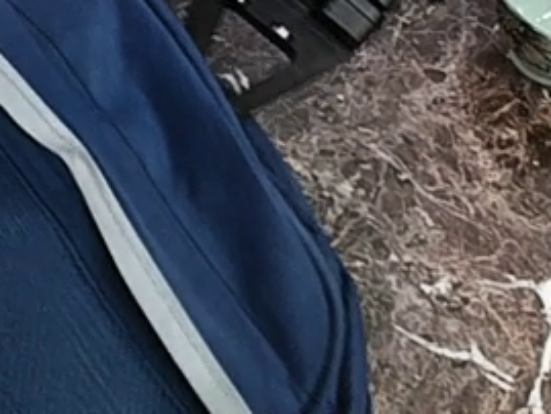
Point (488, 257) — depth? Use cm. 39.2 cm.
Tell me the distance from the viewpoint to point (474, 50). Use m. 0.510 m.
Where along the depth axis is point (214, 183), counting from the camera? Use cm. 20.4 cm.
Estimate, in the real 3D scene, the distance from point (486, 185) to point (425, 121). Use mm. 60 mm.
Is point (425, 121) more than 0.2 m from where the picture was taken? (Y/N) Y.
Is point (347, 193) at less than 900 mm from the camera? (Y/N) Y.
